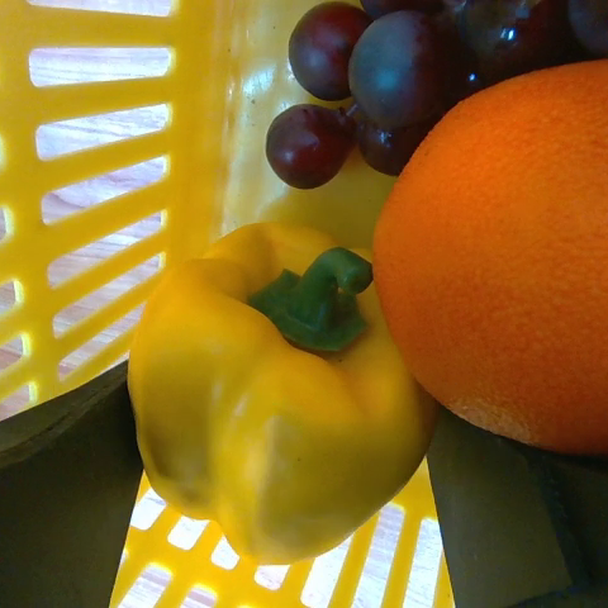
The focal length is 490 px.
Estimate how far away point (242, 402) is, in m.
0.089
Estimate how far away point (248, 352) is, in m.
0.090
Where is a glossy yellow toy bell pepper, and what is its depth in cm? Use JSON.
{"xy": [269, 418], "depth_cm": 8.5}
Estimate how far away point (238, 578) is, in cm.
13.9
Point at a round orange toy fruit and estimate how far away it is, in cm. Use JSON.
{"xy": [554, 253], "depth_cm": 6.4}
